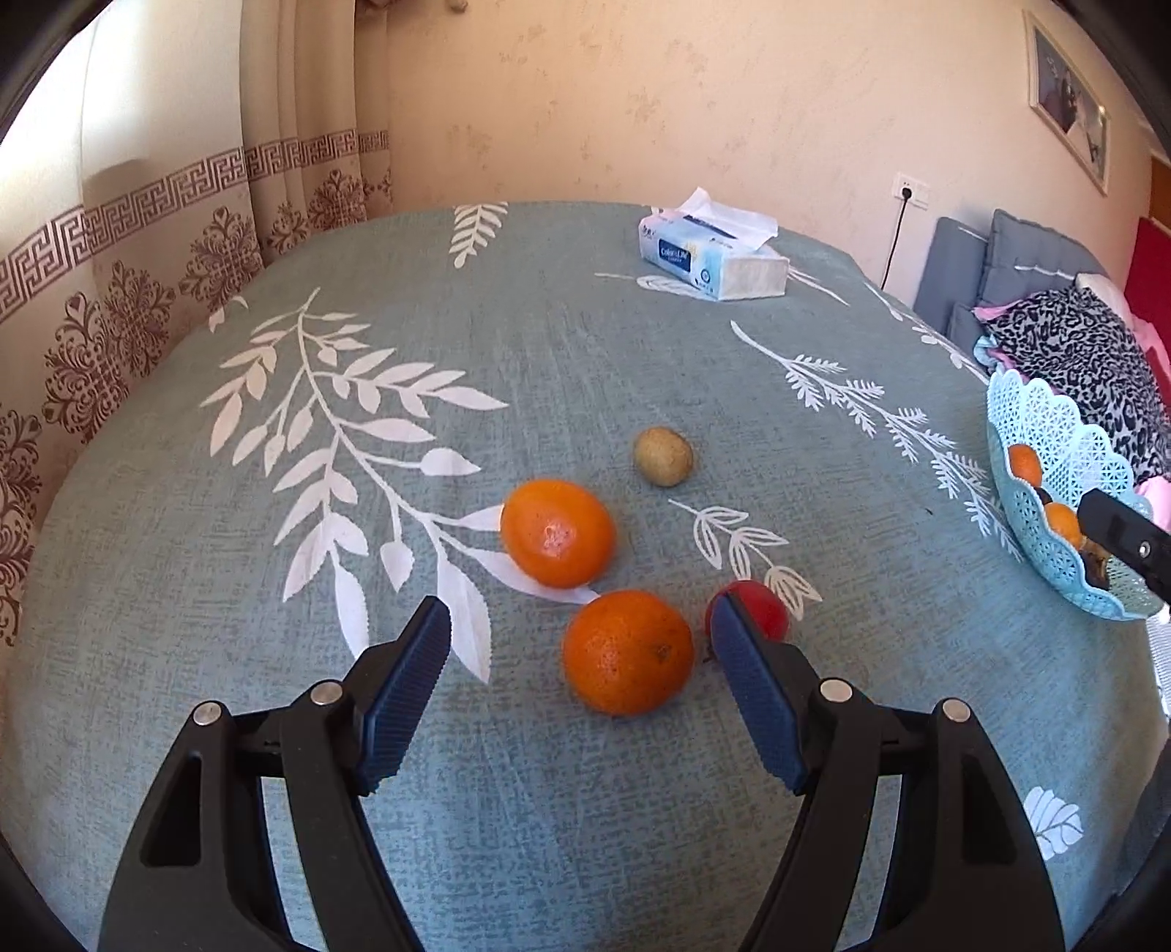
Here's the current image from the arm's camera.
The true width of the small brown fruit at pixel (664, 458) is 1.1 inches.
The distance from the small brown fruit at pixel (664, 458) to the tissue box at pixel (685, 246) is 10.4 inches.
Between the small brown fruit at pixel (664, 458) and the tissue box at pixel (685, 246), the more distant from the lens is the tissue box.
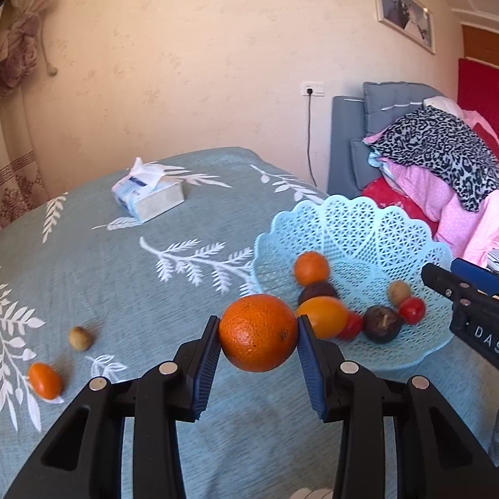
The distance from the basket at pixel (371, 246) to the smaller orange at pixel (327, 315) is 5.7 inches.
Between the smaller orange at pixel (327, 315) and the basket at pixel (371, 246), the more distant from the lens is the basket.
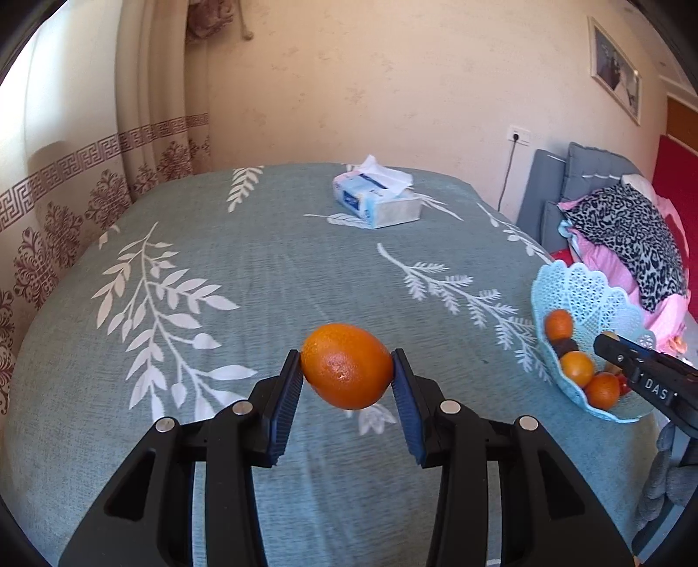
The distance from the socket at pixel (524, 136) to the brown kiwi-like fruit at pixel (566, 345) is 58.6 inches.
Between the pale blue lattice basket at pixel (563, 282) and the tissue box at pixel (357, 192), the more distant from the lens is the tissue box.
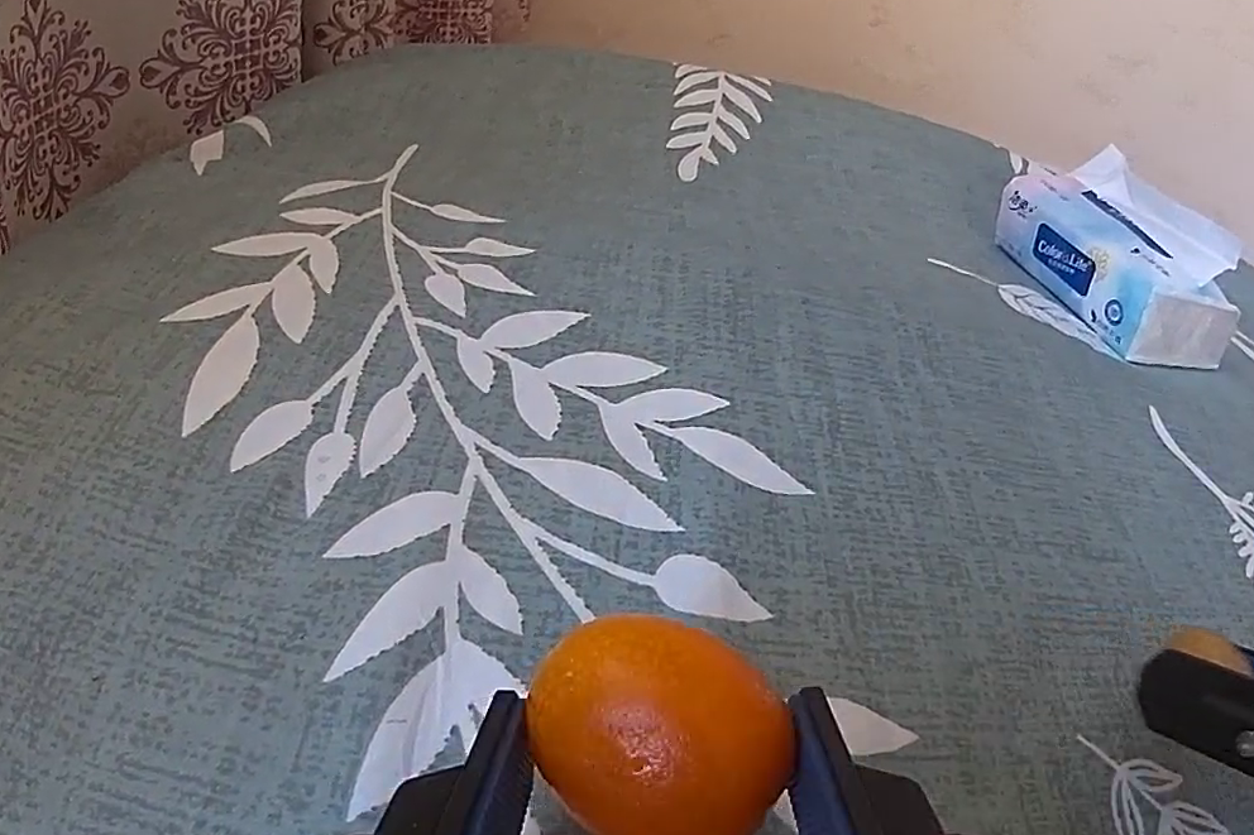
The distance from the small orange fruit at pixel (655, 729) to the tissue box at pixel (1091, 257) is 13.8 inches.
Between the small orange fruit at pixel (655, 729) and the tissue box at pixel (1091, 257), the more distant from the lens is the tissue box.
